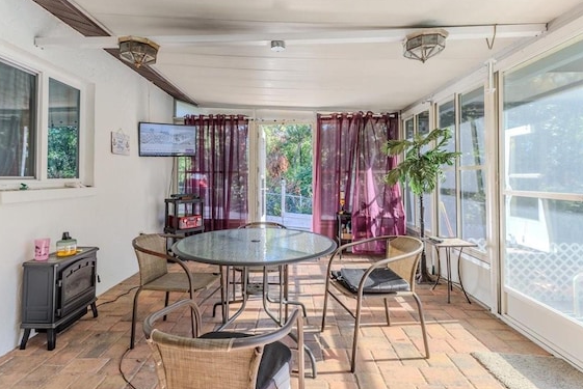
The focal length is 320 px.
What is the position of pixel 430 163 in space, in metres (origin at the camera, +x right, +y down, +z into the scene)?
(1.53, -0.34, 3.52)

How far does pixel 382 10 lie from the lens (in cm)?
218

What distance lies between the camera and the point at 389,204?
5026mm

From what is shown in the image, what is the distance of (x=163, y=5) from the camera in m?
2.16

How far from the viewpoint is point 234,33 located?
2.50 metres

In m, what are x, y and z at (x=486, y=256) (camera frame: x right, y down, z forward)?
(1.84, 0.59, 2.99)

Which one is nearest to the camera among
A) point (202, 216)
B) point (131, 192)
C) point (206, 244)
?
point (206, 244)

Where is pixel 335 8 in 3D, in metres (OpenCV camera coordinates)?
(0.29, -1.24, 2.16)

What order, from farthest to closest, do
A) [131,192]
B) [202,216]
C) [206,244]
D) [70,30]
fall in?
[202,216] → [131,192] → [70,30] → [206,244]

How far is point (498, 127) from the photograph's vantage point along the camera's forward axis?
283 centimetres

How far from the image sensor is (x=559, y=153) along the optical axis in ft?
7.39

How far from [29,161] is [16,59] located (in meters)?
0.73

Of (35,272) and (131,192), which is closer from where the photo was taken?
(35,272)

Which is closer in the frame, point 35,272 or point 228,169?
point 35,272

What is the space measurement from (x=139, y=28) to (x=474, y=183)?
337cm

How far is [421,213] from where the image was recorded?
378cm

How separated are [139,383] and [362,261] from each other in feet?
11.2

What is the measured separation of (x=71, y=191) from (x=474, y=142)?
382cm

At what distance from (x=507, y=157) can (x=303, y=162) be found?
3.30m

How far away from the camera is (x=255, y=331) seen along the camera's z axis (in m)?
2.47

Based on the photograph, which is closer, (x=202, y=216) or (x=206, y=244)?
(x=206, y=244)

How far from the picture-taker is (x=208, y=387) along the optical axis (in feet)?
3.25

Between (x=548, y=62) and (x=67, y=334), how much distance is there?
13.5ft
